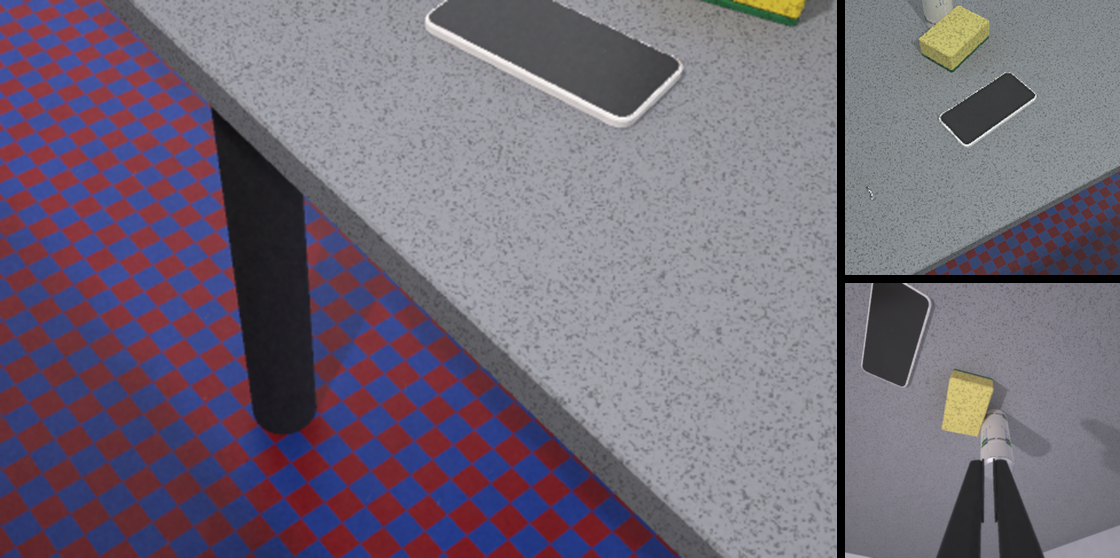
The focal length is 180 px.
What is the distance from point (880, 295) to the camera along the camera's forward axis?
24.2cm

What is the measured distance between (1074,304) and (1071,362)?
0.086 metres

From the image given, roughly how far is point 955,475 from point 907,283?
0.419 meters

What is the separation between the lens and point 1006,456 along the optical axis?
253mm

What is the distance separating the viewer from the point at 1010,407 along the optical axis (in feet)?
1.159

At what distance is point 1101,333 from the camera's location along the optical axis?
0.268 metres

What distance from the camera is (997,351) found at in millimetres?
288

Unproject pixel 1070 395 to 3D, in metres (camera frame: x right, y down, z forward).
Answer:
(0.172, -0.049, 0.334)

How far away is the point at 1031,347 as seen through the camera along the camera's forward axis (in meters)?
0.283

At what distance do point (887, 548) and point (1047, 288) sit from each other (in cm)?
108.3

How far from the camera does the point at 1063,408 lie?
1.154 ft

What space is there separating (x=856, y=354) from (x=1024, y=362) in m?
0.279

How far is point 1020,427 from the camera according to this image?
0.384 metres

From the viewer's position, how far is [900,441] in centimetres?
41.3

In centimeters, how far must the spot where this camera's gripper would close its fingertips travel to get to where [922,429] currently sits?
31.5

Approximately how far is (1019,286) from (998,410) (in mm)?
198

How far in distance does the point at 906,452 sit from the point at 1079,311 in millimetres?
446

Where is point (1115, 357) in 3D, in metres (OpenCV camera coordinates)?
(0.227, -0.107, 0.290)

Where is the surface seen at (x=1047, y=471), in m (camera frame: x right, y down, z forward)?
(0.182, 0.142, 0.476)
